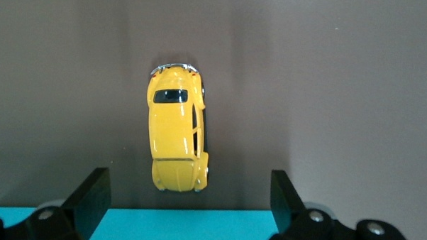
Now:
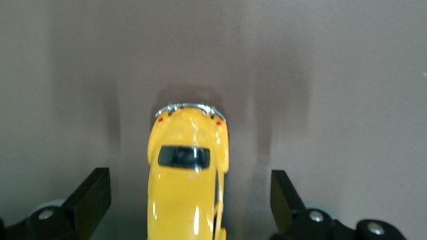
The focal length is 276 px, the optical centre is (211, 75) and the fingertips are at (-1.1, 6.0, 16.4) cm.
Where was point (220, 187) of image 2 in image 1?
[197, 117]
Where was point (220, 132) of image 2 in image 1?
[195, 80]
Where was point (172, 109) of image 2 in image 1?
[162, 69]
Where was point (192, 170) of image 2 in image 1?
[176, 104]
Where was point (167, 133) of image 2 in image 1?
[159, 83]
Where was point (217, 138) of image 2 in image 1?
[193, 84]
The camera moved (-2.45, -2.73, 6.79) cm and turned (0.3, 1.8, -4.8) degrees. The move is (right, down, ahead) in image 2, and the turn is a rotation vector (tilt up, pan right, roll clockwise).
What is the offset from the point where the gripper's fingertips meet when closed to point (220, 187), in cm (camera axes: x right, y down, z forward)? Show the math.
In image 1: (197, 117)
Lens distortion: small
With the camera's turn undone = (197, 117) rotated by (-0.3, -1.8, 4.8) degrees = (185, 117)
Parallax in y = 117 - 187 = -70 px
Pixels from centre = 117 - 75 = 42 px
Depth = (focal length * move down - pixels from centre * move ahead) / parallax = (276 * (-2.73) - 42 * 6.79) / (-70) = (-753.48 - 285.18) / (-70) = -1038.66 / (-70) = 14.8 cm
Right of the camera = (x - centre x) * depth / focal length = (220 - 211) * 14.8 / 276 = 0.5 cm
Down from the camera = (y - centre y) * depth / focal length = (187 - 75) * 14.8 / 276 = 6.0 cm
From the fingertips = (right, down, depth) - fingertips = (0.5, 6.0, 14.8) - (-1.1, 6.0, 16.4) = (1.6, 0.0, -1.6) cm
If I closed now, would that point be between the fingertips? yes
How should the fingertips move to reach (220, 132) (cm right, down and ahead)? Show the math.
In image 1: (195, 80)
Lens distortion: small
With the camera's turn undone = (195, 80) rotated by (-0.3, -1.8, 4.8) degrees = (186, 80)
Parallax in y = 80 - 132 = -52 px
Pixels from centre = 80 - 75 = 5 px
Depth = (focal length * move down - pixels from centre * move ahead) / parallax = (276 * (-2.73) - 5 * 6.79) / (-52) = (-753.48 - 33.95) / (-52) = -787.43 / (-52) = 15.1 cm
Right of the camera = (x - centre x) * depth / focal length = (220 - 211) * 15.1 / 276 = 0.5 cm
Down from the camera = (y - centre y) * depth / focal length = (132 - 75) * 15.1 / 276 = 3.1 cm
From the fingertips = (right, down, depth) - fingertips = (0.5, 3.1, 15.1) - (-1.1, 6.0, 16.4) = (1.6, -2.9, -1.3) cm
If I closed now, would that point be between the fingertips? no
